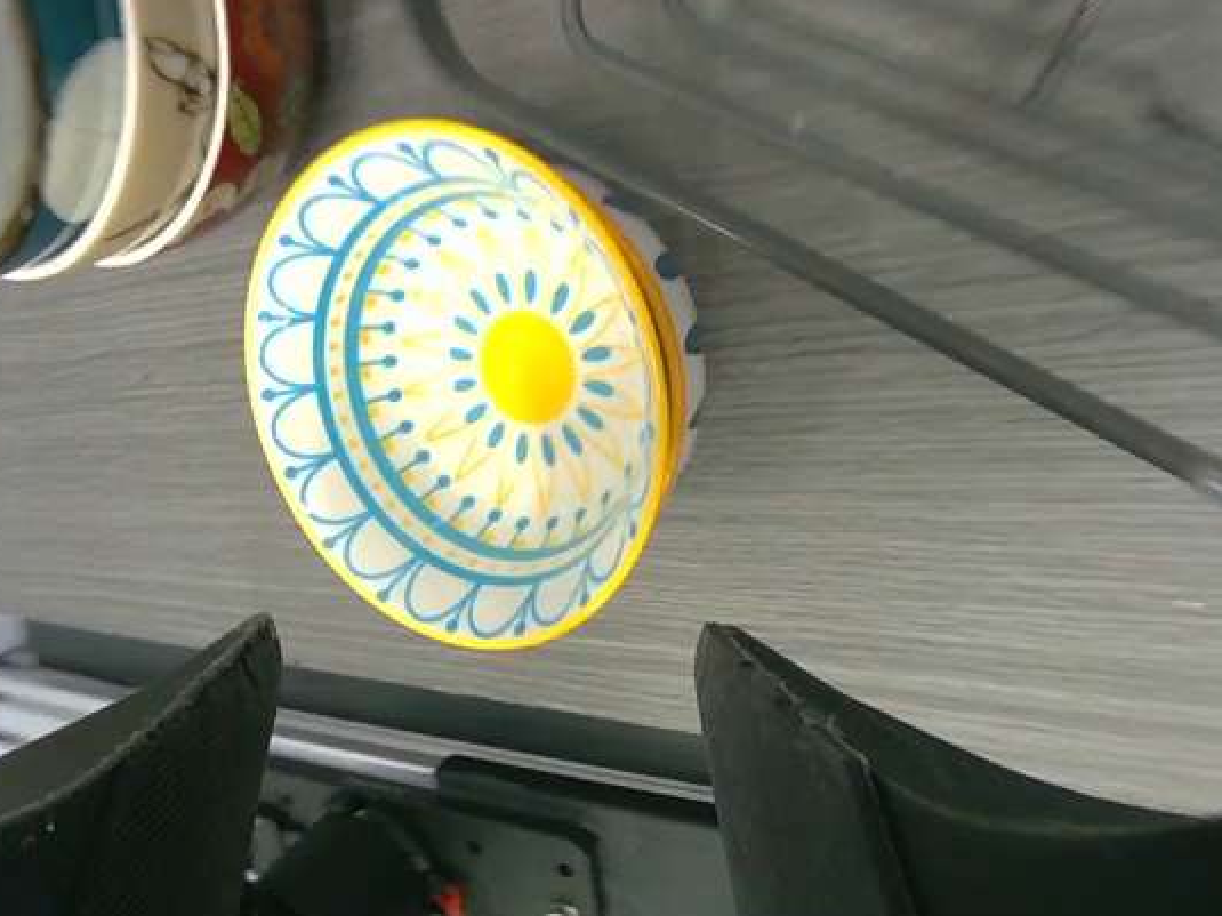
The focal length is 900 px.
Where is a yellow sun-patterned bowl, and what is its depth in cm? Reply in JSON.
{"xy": [455, 371], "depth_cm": 25.5}
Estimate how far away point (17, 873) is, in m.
0.067
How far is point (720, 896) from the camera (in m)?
0.304
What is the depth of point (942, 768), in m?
0.088
